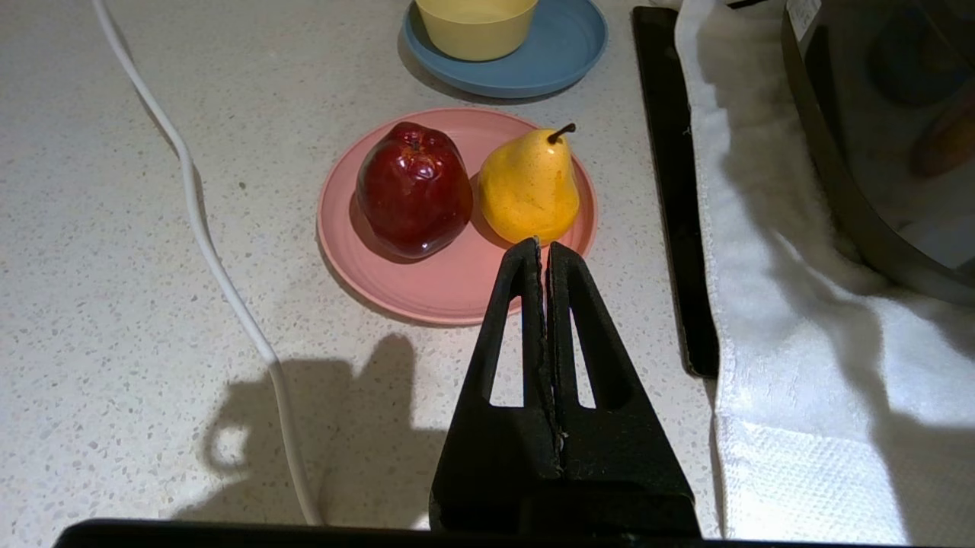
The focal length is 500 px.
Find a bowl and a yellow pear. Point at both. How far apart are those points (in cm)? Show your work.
Bowl: pixel (475, 27), depth ≈ 43.8 cm
Yellow pear: pixel (526, 181), depth ≈ 30.8 cm
Gap across the image ≈ 16.7 cm
Depth gap = 43.8 − 30.8 = 13.0 cm
Straight-line distance = √(gap across the image² + depth gap²) = √(16.7² + 13.0²) = 21.2 cm
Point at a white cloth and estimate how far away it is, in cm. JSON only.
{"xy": [844, 408], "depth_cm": 30.3}
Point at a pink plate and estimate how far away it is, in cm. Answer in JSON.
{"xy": [431, 290], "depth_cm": 33.2}
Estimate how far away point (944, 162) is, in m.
0.277
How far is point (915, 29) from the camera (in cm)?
28.7
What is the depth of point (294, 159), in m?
0.396
